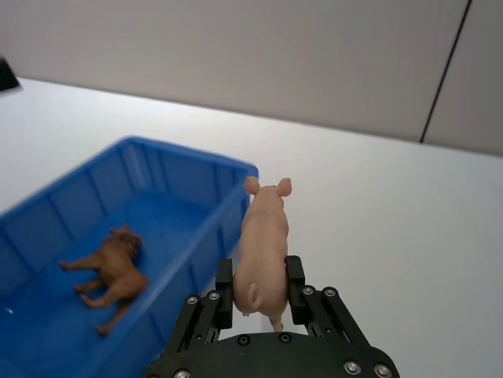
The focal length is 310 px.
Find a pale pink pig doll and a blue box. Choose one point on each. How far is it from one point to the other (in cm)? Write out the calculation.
Pale pink pig doll: pixel (263, 240), depth ≈ 16.8 cm
Blue box: pixel (47, 213), depth ≈ 29.7 cm
Gap in the image plane ≈ 20.4 cm
Depth gap = 29.7 − 16.8 = 12.9 cm
Straight-line distance = √(gap in the image plane² + depth gap²) = √(20.4² + 12.9²) = 24.1 cm
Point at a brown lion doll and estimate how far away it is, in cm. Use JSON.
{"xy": [111, 272], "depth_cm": 26.8}
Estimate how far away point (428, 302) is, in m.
0.272
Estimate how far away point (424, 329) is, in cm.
25.3
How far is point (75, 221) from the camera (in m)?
0.327
